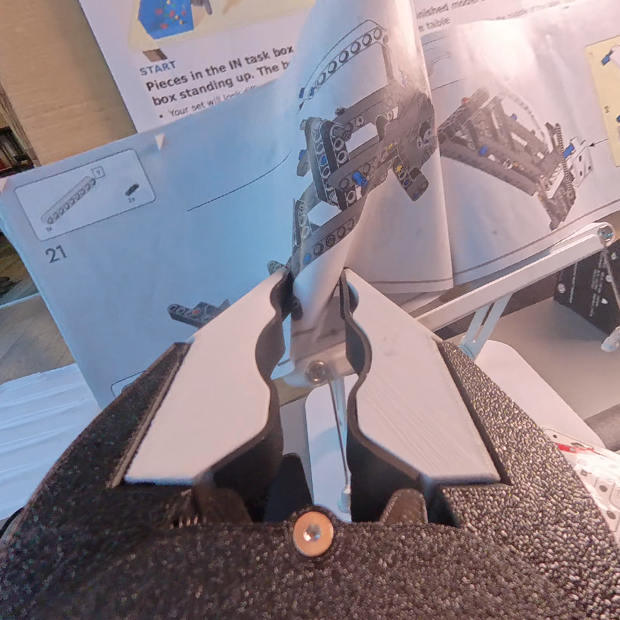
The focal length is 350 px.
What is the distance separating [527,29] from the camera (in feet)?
0.63

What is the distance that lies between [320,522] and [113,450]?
0.04 m

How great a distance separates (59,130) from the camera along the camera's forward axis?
6.51 inches

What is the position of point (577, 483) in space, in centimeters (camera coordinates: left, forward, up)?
(-4.8, 6.1, -3.1)

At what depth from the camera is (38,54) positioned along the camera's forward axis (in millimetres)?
162

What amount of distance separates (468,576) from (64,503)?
0.212 feet

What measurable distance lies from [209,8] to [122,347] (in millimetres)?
168

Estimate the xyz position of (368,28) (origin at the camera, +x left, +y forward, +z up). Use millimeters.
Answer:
(-20, 114, 91)

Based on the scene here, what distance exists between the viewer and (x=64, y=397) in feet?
3.26

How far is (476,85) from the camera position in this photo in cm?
17.7

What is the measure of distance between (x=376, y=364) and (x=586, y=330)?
38.6 centimetres

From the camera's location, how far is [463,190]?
0.18 meters

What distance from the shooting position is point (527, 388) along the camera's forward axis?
12.48 inches

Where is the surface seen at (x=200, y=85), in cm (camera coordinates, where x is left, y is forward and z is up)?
(5.2, 17.2, 10.8)

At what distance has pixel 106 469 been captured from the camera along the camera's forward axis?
6.6 centimetres

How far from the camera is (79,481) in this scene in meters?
0.06

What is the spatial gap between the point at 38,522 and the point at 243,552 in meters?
0.04
